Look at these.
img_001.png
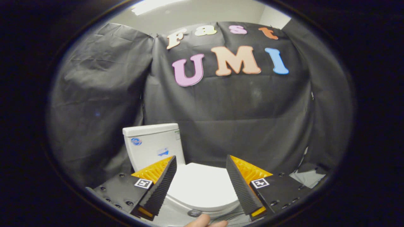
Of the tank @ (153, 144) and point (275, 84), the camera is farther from point (275, 84).
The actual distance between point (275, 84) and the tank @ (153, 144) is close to 918 millimetres.
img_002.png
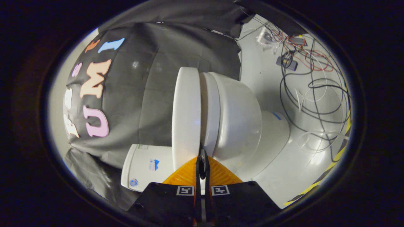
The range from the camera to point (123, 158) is 629 millimetres.
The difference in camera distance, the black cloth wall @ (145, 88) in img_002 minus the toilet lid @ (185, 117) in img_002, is 462 millimetres.
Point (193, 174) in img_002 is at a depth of 96 millimetres.
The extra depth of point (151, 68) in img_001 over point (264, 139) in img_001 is 215 millimetres.
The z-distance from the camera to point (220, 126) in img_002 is 153 millimetres.
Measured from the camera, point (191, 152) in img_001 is 795 millimetres away.
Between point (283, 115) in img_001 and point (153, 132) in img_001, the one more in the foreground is point (153, 132) in img_001.
